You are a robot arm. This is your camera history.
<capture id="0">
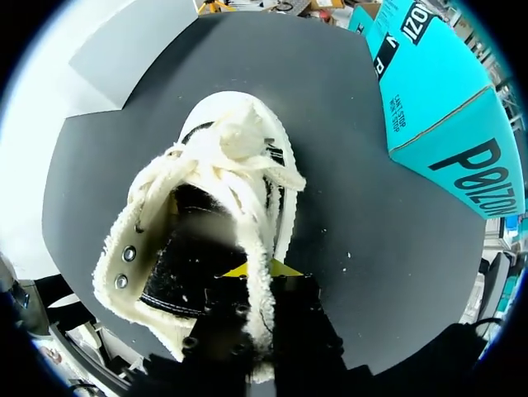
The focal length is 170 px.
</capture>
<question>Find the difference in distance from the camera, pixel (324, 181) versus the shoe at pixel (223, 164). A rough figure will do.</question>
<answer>Depth difference is 7 centimeters.</answer>
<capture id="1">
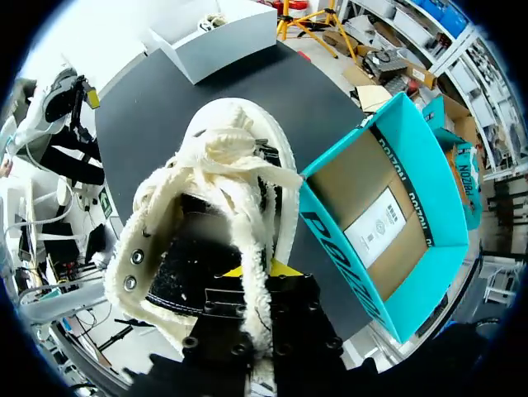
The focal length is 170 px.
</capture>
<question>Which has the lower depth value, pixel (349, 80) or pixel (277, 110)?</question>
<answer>It's pixel (277, 110).</answer>
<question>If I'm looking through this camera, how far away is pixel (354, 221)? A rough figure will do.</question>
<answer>Its depth is about 33 centimeters.</answer>
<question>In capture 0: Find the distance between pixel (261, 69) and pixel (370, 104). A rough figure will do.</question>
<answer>About 15 centimeters.</answer>
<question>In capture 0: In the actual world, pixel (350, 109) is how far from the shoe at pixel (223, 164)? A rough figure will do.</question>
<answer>~17 centimeters</answer>
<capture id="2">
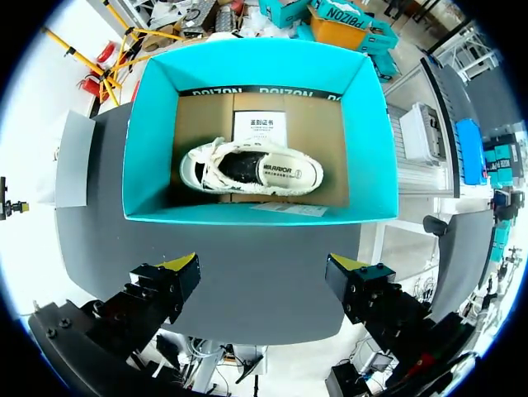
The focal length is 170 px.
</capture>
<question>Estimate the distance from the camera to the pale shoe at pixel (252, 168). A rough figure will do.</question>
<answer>About 27 centimeters.</answer>
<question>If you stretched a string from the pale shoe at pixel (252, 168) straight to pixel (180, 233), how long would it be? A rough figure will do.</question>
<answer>Somewhere around 22 centimeters.</answer>
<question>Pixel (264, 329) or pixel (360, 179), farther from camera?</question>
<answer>Pixel (264, 329), it's more distant.</answer>
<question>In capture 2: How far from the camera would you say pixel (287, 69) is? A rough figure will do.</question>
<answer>Pixel (287, 69) sits about 26 centimeters away.</answer>
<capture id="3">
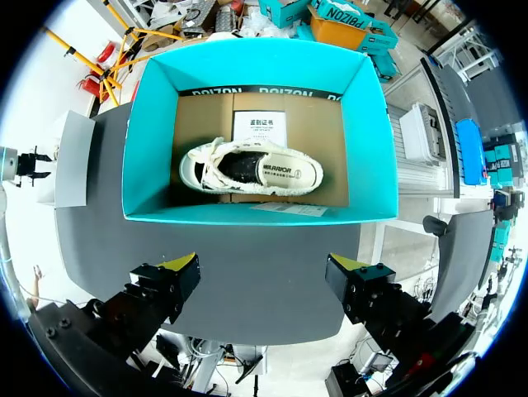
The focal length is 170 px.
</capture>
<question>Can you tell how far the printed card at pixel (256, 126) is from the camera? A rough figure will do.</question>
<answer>Depth: 34 centimeters.</answer>
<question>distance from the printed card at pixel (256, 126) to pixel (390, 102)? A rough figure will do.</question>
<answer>~143 centimeters</answer>
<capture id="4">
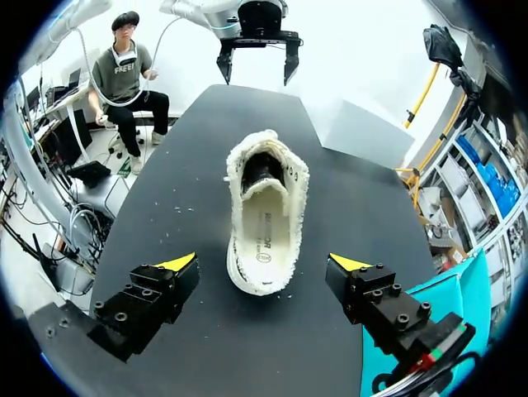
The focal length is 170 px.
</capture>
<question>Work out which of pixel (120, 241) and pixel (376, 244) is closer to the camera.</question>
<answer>Should be pixel (120, 241).</answer>
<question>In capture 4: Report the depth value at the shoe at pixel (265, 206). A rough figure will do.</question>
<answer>It's 23 centimeters away.</answer>
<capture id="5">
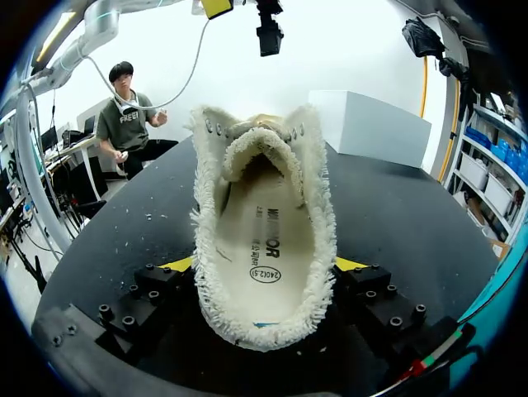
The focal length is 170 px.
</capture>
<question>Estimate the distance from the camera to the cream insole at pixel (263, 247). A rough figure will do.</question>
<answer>11 centimeters from the camera.</answer>
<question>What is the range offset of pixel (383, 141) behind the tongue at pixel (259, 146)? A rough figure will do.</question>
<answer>Approximately 21 centimeters.</answer>
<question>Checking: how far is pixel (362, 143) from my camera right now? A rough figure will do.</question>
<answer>Approximately 34 centimeters.</answer>
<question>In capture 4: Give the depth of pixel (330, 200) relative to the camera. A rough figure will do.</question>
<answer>The camera is 31 centimeters from pixel (330, 200).</answer>
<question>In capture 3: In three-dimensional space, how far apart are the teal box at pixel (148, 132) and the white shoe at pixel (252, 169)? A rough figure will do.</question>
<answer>It comes to 20 centimeters.</answer>
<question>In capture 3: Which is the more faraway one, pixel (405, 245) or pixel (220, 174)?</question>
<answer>pixel (405, 245)</answer>
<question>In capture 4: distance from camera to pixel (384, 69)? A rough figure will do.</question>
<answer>100 centimeters or so.</answer>
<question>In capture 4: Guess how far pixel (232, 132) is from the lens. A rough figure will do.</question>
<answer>38 centimeters or so.</answer>
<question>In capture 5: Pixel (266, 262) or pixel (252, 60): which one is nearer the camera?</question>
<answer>Pixel (266, 262), by the look of it.</answer>
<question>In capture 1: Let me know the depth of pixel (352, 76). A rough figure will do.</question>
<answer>Looks like 118 centimeters.</answer>
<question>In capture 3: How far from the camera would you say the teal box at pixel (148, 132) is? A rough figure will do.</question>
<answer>About 25 centimeters from the camera.</answer>
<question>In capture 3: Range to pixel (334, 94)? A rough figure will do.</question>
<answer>Somewhere near 32 centimeters.</answer>
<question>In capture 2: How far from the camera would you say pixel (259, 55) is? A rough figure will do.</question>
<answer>Approximately 23 centimeters.</answer>
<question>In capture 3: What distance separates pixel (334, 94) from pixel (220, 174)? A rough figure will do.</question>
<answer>30 centimeters or so.</answer>
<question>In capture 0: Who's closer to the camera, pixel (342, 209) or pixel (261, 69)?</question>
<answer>Pixel (342, 209), it seems.</answer>
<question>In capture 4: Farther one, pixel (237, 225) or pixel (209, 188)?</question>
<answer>Probably pixel (209, 188).</answer>
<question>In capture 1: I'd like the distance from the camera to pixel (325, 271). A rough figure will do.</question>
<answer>I'd say 33 centimeters.</answer>
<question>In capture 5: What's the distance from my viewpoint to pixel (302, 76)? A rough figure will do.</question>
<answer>Close to 120 centimeters.</answer>
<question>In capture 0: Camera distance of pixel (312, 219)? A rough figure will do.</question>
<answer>Approximately 15 centimeters.</answer>
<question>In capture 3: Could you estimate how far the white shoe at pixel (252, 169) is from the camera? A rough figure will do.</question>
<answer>The camera is 27 centimeters from the white shoe at pixel (252, 169).</answer>
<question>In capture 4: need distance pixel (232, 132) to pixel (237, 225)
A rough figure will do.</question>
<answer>About 27 centimeters.</answer>
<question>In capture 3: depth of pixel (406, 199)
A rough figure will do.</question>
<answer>Close to 104 centimeters.</answer>
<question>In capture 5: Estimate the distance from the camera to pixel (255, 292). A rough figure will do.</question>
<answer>Roughly 8 centimeters from the viewpoint.</answer>
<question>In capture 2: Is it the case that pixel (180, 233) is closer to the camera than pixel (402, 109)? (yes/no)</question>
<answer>Yes.</answer>
